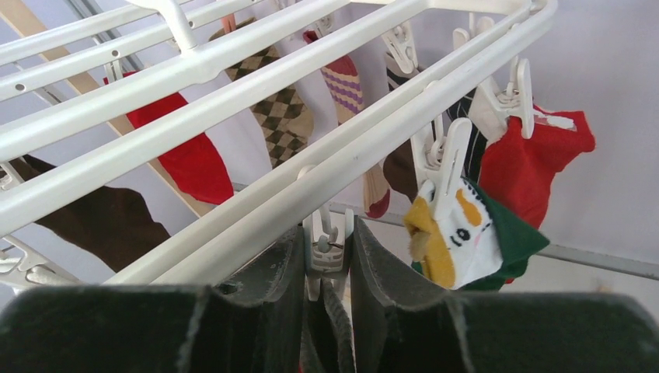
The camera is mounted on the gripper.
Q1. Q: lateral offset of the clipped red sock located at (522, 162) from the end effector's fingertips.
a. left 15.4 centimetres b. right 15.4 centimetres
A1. b

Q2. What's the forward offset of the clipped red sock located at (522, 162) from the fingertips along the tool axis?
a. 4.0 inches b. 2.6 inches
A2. a

